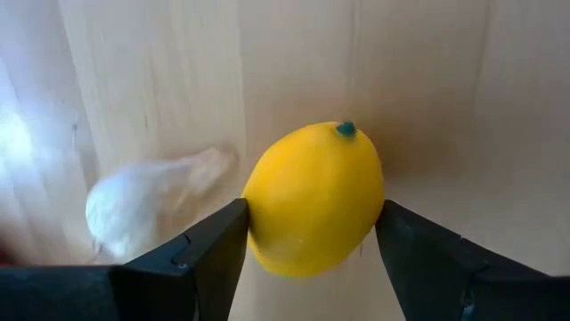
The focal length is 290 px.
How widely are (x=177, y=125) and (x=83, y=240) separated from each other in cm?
12.1

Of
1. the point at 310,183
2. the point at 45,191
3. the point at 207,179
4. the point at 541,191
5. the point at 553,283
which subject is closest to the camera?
the point at 553,283

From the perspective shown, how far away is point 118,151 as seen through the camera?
0.159 meters

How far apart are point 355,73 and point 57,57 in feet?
0.491

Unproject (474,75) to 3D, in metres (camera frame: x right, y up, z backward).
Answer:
(0.069, 0.032, -0.105)

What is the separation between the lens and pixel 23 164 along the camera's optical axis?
0.594 ft

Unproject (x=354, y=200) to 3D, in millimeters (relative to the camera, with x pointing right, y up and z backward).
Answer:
(22, -12, -92)

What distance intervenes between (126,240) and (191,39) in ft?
0.296

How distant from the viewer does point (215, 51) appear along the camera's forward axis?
4.93 inches

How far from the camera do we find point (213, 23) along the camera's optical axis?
121mm

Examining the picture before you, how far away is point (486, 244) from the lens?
4.99 inches

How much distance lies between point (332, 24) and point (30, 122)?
0.179m

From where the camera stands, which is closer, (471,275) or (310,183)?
(471,275)

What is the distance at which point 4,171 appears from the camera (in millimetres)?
188

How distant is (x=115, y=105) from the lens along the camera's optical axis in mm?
148

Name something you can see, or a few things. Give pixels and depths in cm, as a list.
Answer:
- lemon (313,198): 9.0 cm

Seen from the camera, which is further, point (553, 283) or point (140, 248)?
point (140, 248)

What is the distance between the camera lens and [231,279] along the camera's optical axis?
0.086 meters
